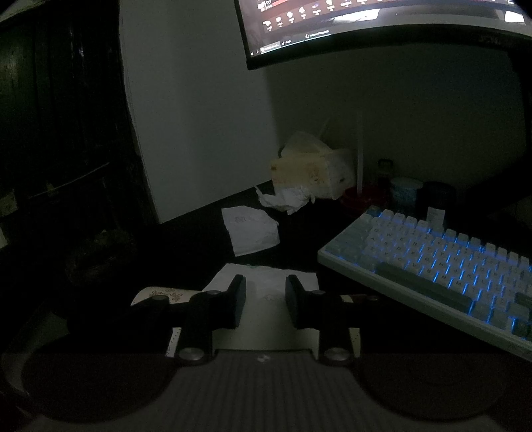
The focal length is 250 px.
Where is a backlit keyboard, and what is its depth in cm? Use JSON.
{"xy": [432, 262], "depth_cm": 22.7}
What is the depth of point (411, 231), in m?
0.28
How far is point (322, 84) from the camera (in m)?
0.50
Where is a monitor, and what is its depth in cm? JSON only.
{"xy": [365, 26], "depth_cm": 16.2}
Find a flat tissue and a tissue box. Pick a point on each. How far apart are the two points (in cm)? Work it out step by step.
Flat tissue: at (251, 232), depth ≈ 35.0 cm
Tissue box: at (309, 173), depth ≈ 42.5 cm
Difference in the image plane ≈ 14.0 cm
Depth difference = 42.5 - 35.0 = 7.5 cm
Distance = sqrt(difference in the image plane^2 + depth difference^2) = sqrt(14.0^2 + 7.5^2) = 15.9 cm
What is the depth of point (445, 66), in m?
0.27
